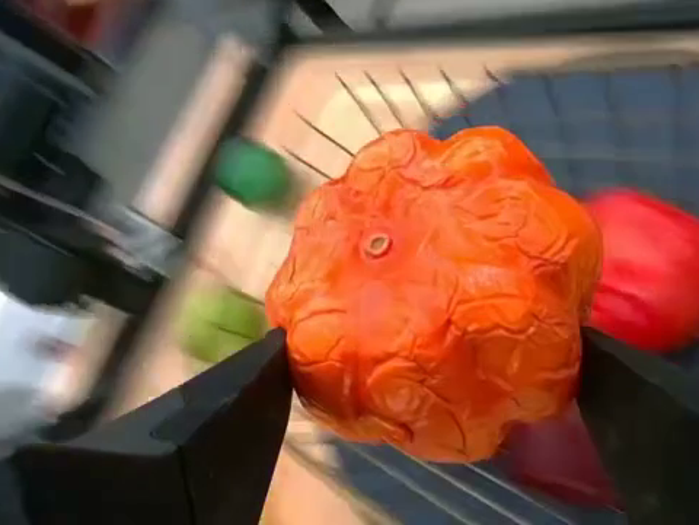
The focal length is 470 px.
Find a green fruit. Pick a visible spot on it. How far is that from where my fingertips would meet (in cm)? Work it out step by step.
Where the fingertips would meet: pixel (429, 346), depth ≈ 10.9 cm
Green fruit: pixel (254, 175), depth ≈ 47.5 cm
Ahead = object depth − fingertip depth = 47.5 − 10.9 = 36.6 cm
Right of the fingertips ≈ -14.1 cm
Down from the fingertips ≈ -10.9 cm
Total distance = √(ahead² + right² + down²) = √(36.6² + (-14.1)² + (-10.9)²) = 40.7 cm
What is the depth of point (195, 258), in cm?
58.8
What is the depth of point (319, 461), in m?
0.374
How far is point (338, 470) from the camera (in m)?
0.360
